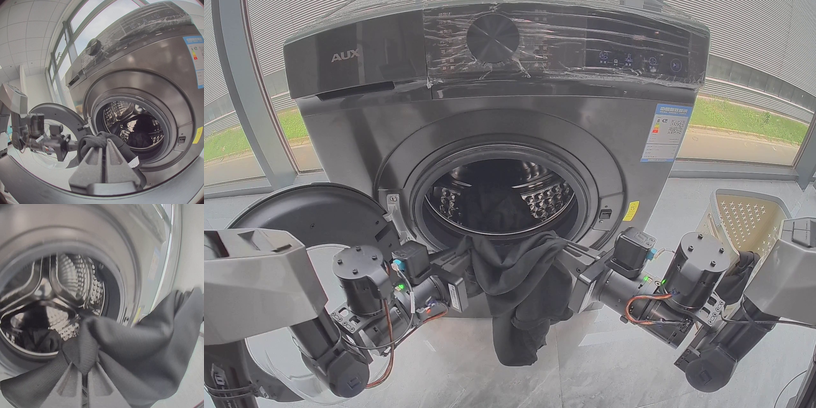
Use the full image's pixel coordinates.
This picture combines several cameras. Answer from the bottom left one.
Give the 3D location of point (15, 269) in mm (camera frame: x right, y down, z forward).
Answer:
(-105, -47, 95)

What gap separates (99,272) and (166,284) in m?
2.16

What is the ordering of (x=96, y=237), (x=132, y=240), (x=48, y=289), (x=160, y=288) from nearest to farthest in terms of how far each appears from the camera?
(x=96, y=237) → (x=132, y=240) → (x=48, y=289) → (x=160, y=288)

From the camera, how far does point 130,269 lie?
25.2 centimetres

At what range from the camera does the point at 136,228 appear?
0.652 ft

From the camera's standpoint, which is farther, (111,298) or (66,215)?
(111,298)

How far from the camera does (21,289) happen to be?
32.2cm

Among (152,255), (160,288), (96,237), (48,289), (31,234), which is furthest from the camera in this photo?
(160,288)

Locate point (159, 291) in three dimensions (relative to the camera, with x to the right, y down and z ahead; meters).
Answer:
(1.182, -0.282, 2.014)

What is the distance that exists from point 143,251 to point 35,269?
37.3 centimetres

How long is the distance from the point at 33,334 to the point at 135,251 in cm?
44.1

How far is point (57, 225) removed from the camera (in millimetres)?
112

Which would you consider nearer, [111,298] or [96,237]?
[96,237]

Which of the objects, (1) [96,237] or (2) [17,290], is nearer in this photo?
(1) [96,237]

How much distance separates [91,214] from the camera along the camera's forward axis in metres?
0.13

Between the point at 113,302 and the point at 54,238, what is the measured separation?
0.717ft

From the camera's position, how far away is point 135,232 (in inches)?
7.96

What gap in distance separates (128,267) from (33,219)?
0.719 feet

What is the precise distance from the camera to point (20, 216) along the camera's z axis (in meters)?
0.07

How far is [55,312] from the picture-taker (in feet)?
1.57

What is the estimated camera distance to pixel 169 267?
183.2 centimetres

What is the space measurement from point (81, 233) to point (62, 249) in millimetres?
47

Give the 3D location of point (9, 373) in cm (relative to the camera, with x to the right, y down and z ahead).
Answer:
(-18.6, 14.8, 13.8)
